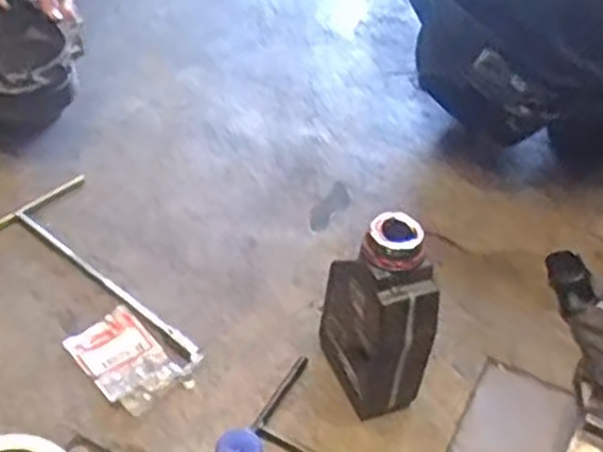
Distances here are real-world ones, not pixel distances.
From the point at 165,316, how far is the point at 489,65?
0.572 meters

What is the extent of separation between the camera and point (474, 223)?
1.141 m

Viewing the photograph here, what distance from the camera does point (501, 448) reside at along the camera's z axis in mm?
859

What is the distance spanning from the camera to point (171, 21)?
5.114ft

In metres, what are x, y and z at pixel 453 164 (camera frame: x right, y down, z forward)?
(0.233, -0.093, 1.253)

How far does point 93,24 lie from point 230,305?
2.524 ft

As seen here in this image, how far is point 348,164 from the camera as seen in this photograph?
120.9cm

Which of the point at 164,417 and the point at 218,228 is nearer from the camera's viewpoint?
the point at 164,417

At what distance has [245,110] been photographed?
4.306 feet

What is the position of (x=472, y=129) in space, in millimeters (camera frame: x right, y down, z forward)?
(258, -144, 1230)

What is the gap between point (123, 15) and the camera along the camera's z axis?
155.3cm

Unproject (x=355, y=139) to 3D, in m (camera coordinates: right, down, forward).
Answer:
(0.083, -0.134, 1.269)

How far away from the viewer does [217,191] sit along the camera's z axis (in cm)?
113.9

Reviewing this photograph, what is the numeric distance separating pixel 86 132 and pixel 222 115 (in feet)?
0.695

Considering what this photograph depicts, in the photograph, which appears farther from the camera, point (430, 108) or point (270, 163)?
point (430, 108)

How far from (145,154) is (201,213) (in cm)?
15.5

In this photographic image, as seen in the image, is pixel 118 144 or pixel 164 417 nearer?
pixel 164 417

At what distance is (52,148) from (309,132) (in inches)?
15.19

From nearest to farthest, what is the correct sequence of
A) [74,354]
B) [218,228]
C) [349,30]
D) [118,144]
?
[74,354] < [218,228] < [118,144] < [349,30]

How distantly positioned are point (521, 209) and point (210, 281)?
469 millimetres

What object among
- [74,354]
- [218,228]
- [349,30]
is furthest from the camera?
[349,30]

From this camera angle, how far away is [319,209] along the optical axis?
3.671 ft

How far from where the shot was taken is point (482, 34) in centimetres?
117.8
